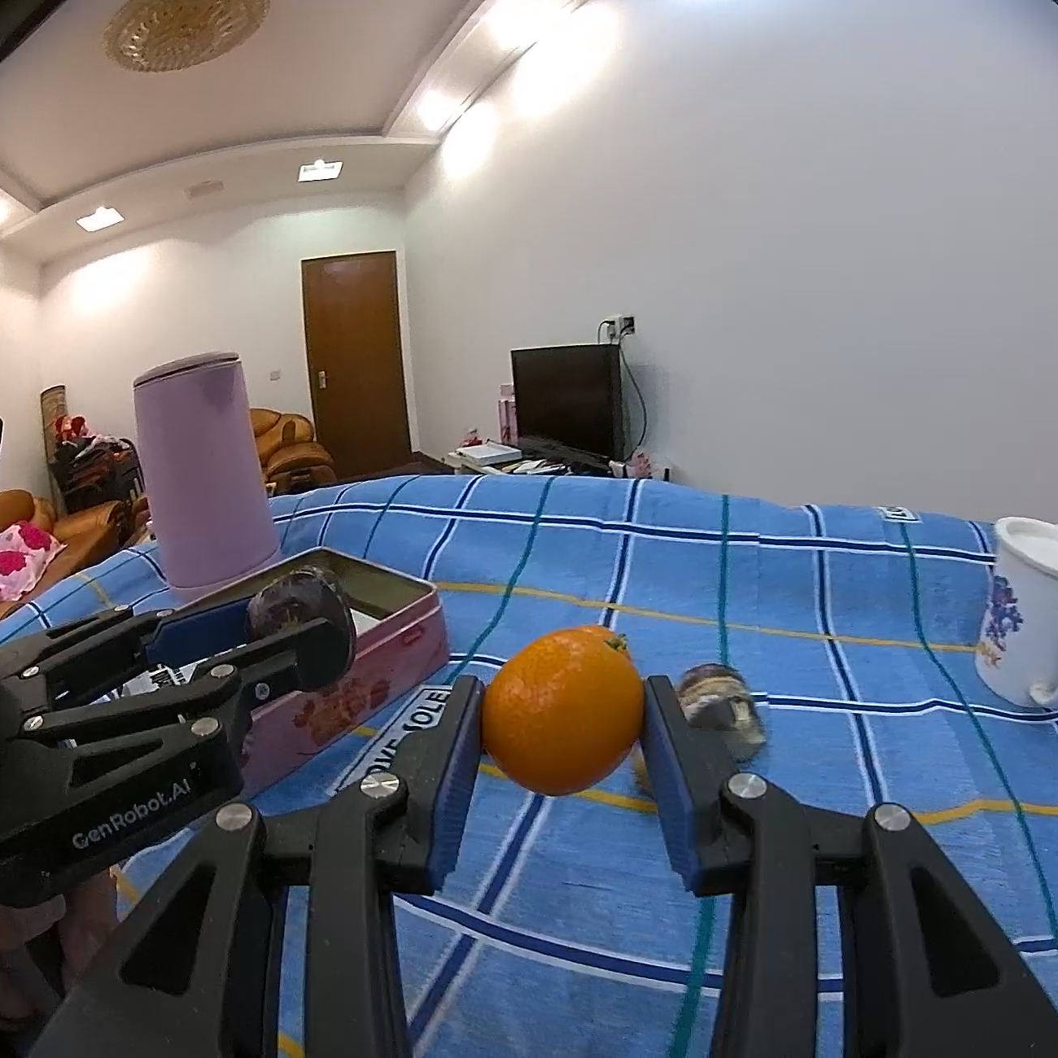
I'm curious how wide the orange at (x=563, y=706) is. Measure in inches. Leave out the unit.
1.5
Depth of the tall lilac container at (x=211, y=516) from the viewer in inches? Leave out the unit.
15.1
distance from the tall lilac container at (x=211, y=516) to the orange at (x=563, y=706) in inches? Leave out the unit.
17.2
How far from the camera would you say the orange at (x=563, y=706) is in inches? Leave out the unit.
4.0
